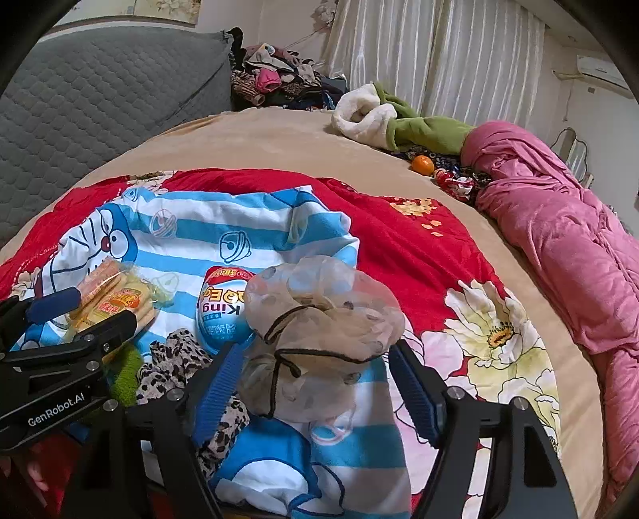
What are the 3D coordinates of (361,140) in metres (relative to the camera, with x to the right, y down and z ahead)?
(0.145, -0.458, 0.709)

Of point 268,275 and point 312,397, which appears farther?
point 268,275

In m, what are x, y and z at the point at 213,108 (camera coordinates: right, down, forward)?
(-0.576, -0.946, 1.030)

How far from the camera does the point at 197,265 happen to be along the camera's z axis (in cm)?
22.3

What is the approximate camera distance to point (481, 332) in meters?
0.206

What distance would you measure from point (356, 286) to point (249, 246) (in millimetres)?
149

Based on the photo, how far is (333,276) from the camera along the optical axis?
130 mm

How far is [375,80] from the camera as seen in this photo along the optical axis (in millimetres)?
1634

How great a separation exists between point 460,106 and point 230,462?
9.055 ft

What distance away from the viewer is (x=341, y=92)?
1.601 m

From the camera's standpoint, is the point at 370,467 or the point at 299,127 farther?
the point at 299,127

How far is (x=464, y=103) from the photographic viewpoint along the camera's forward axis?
1.597 meters

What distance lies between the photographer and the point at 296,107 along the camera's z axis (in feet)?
4.301

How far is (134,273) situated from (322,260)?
18.7 cm

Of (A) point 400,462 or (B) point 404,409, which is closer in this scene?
(A) point 400,462

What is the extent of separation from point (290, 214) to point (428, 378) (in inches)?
7.41

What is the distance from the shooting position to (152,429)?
0.055 m
